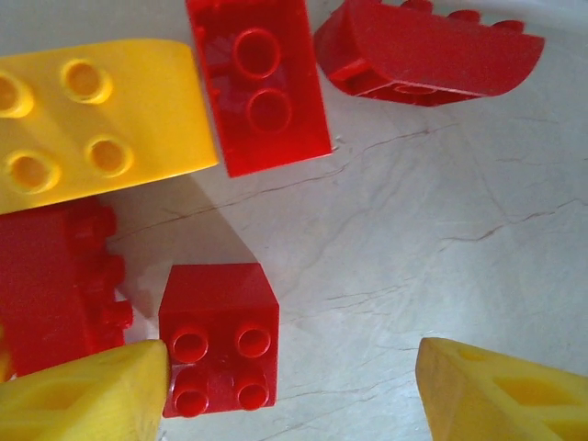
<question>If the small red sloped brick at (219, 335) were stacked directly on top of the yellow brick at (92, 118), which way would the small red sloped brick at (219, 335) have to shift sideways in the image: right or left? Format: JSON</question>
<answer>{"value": "left"}</answer>
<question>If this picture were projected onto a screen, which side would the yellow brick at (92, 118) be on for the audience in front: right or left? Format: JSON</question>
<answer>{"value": "left"}</answer>
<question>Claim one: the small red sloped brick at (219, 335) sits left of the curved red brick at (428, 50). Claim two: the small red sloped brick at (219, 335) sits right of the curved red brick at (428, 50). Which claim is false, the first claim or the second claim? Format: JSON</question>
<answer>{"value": "the second claim"}</answer>
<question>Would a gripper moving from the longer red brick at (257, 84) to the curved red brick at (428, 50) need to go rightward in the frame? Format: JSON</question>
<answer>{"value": "yes"}</answer>
